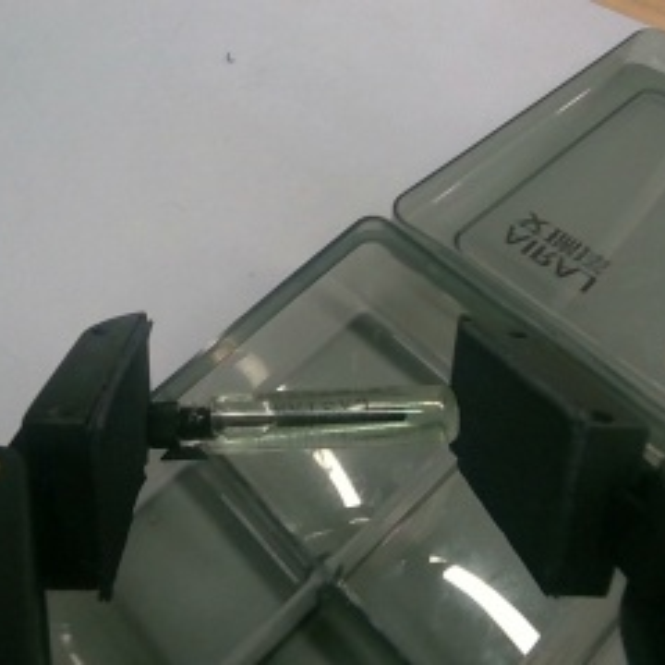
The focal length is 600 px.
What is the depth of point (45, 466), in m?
0.067
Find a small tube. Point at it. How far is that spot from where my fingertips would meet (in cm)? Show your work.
Where the fingertips would meet: pixel (293, 367), depth ≈ 11.2 cm
Small tube: pixel (383, 417), depth ≈ 8.4 cm
Forward = object depth − fingertip depth = 8.4 − 11.2 = -2.8 cm
Right of the fingertips ≈ 1.0 cm
Down from the fingertips ≈ 0.5 cm
Distance = √(forward² + right² + down²) = √((-2.8)² + 1.0² + 0.5²) = 3.0 cm
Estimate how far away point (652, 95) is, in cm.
20.2
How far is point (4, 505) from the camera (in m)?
0.060
